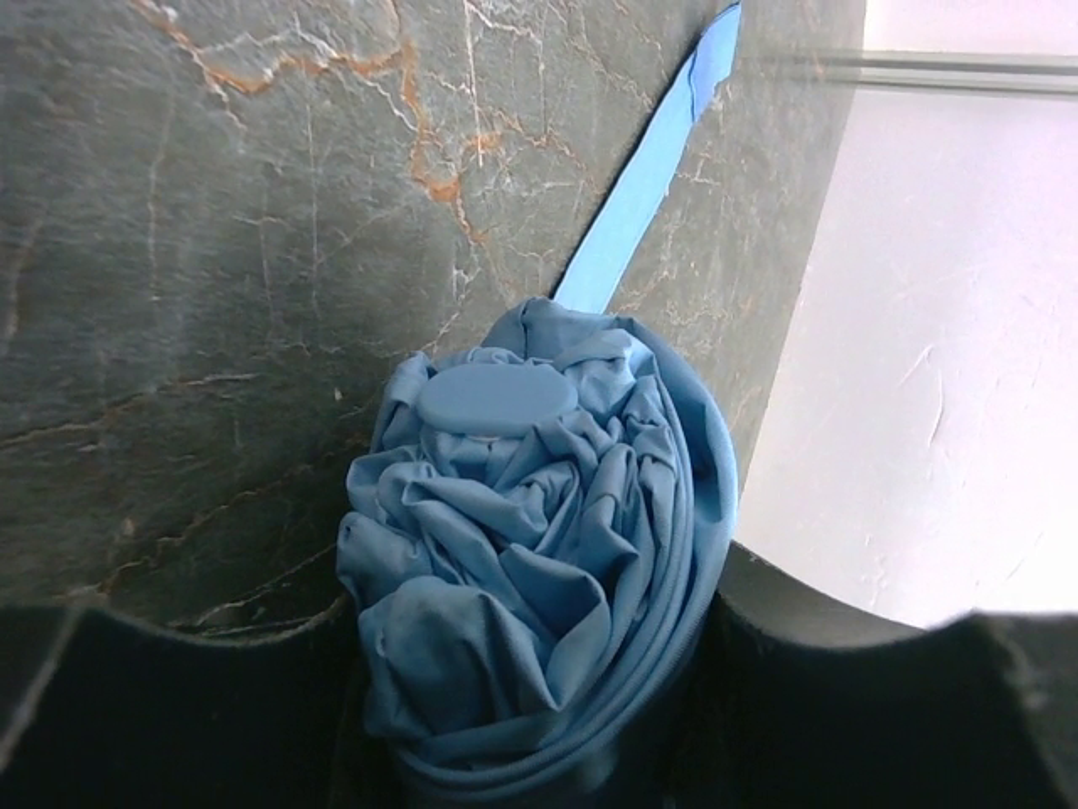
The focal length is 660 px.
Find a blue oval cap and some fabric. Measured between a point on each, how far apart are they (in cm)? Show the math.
Blue oval cap: pixel (499, 400), depth ~ 9.4 cm
Fabric: pixel (529, 573), depth ~ 8.2 cm
Offset in the image plane ~ 2.2 cm
Depth offset = 9.4 - 8.2 = 1.2 cm
Total distance = sqrt(offset in the image plane**2 + depth offset**2) = sqrt(2.2**2 + 1.2**2) = 2.5 cm
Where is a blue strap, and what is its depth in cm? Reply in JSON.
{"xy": [603, 253], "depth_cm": 20.5}
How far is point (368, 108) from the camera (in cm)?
10.6
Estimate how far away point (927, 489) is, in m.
0.663
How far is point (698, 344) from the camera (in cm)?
35.0
